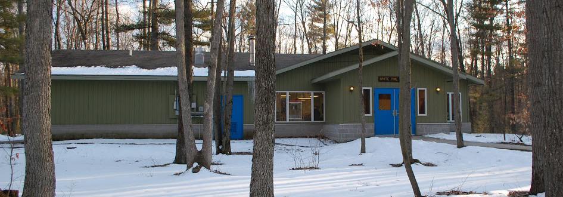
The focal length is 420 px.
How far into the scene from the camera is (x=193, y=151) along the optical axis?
31.1 feet

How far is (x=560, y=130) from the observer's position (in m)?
4.77

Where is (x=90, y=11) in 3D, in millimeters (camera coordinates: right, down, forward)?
(-12542, -5742, 27500)

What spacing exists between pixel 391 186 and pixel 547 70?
3639 mm

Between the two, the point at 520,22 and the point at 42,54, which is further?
the point at 520,22

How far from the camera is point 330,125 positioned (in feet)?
54.2

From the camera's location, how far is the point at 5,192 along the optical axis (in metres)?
5.81

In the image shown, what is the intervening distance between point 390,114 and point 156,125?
921 centimetres

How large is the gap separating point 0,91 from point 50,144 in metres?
10.7

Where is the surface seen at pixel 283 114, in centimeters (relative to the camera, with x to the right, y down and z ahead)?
(10, 65, 1728)

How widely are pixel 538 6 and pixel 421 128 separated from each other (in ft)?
36.7

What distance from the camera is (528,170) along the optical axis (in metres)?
9.41

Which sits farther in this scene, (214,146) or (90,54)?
(90,54)

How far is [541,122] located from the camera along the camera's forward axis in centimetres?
600

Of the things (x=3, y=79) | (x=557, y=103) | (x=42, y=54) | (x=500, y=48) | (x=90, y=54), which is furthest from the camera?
(x=3, y=79)

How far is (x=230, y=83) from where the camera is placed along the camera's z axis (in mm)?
13500

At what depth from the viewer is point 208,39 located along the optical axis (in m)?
24.2

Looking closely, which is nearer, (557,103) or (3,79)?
(557,103)

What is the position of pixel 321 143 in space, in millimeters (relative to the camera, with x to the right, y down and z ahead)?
(1532, 1727, 16047)

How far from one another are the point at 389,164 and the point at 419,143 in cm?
274

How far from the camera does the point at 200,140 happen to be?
655 inches

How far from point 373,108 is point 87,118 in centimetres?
1115

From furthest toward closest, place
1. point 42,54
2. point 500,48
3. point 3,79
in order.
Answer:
1. point 3,79
2. point 500,48
3. point 42,54
